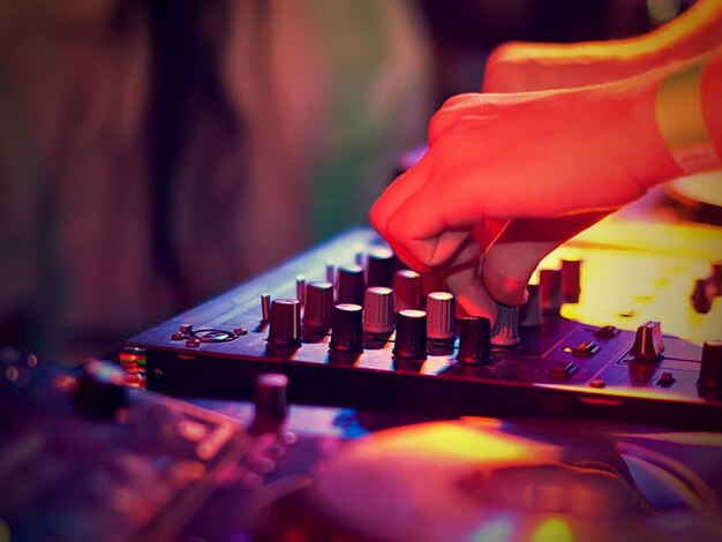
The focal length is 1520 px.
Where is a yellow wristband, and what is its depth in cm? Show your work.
Location: (685, 121)
Edges: (676, 72), (696, 171)
Size in the image = sqrt((696 - 676)^2 + (171 - 72)^2) = 101 px
Real size ≈ 5.5 cm
Distance from the camera = focal length * real size / size in the image = 1520 * 5.5 / 101 = 82.8 cm
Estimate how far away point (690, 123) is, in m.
0.82
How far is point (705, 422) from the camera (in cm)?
85.3
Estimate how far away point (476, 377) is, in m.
0.90
